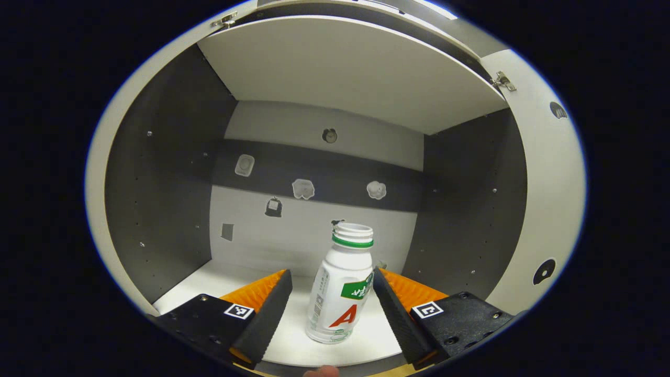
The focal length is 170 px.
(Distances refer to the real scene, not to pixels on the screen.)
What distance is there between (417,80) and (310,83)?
0.606 ft

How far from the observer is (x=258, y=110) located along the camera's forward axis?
1.001 feet

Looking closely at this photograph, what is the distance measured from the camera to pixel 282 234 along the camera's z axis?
1.055 ft

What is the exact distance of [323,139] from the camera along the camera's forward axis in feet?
1.088

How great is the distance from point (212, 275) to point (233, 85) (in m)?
0.447

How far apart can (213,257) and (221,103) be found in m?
0.388

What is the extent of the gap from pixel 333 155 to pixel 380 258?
291 millimetres

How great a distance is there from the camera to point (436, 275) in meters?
0.260

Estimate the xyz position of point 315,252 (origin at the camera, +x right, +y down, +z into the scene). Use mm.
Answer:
(-40, 148, 335)

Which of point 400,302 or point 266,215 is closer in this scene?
point 400,302

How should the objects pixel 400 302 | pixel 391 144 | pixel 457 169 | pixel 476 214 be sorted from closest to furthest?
1. pixel 400 302
2. pixel 476 214
3. pixel 457 169
4. pixel 391 144

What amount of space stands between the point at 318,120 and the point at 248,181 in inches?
8.14

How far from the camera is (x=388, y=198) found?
35.8 centimetres

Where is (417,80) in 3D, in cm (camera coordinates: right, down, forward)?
(12.9, -19.4, 17.8)

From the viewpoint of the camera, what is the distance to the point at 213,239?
29.3 cm

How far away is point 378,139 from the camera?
354mm

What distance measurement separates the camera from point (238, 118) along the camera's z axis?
0.975 feet

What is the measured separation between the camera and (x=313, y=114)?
0.328 m

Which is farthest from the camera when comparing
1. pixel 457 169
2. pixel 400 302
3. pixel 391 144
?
pixel 391 144

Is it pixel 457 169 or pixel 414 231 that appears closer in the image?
pixel 457 169

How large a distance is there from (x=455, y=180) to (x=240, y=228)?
45.4 cm

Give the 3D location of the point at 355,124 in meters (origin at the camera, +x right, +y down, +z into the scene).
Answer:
(0.047, -0.168, 0.344)
